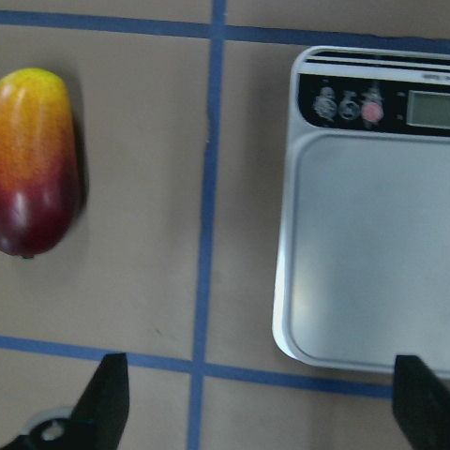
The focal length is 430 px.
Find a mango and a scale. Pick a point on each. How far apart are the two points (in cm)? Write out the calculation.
Mango: pixel (26, 177), depth: about 26.7 cm
Scale: pixel (395, 253), depth: about 28.0 cm
Offset in the image plane: about 23.7 cm
Depth offset = 28.0 - 26.7 = 1.3 cm
Straight-line distance = sqrt(offset in the image plane^2 + depth offset^2) = sqrt(23.7^2 + 1.3^2) = 23.7 cm
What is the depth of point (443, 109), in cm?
26.9
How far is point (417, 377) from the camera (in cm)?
13.1
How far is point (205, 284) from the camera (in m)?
0.305
